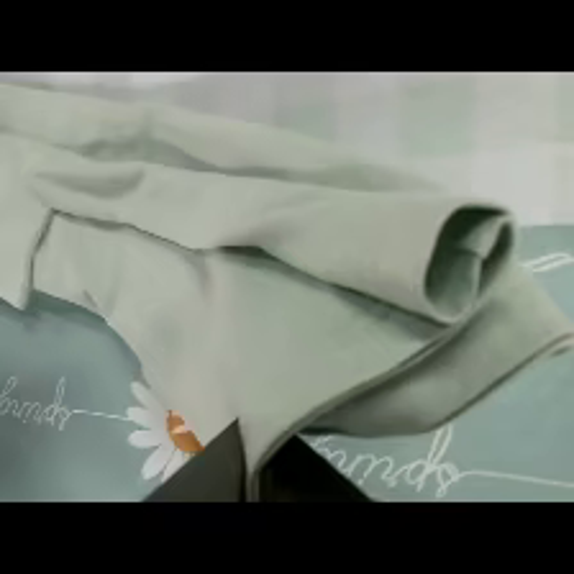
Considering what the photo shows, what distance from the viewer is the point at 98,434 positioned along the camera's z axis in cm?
48.2

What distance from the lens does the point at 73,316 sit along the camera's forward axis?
48.4 centimetres

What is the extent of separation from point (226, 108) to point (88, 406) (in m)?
0.261

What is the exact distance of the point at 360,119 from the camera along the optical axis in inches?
13.26

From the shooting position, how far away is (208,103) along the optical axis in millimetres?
391

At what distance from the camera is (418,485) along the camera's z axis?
13.50 inches

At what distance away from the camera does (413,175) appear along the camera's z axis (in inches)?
12.53

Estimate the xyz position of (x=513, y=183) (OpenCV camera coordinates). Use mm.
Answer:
(134, -69, 298)

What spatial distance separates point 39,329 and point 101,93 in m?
0.203

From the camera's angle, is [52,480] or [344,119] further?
[52,480]

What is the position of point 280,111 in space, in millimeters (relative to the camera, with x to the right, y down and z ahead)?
(19, -128, 363)

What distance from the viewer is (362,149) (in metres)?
0.338

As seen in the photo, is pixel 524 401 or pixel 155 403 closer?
pixel 524 401

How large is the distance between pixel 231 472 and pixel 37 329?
40.4 centimetres

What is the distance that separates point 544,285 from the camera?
29.4 centimetres

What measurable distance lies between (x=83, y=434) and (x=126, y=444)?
0.163 ft

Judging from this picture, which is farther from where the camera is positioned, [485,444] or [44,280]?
[44,280]

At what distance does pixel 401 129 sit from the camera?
32.6cm

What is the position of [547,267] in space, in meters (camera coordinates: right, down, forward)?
(0.148, -0.026, 0.294)

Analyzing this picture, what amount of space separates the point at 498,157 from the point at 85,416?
362mm

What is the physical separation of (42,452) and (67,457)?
0.033 meters
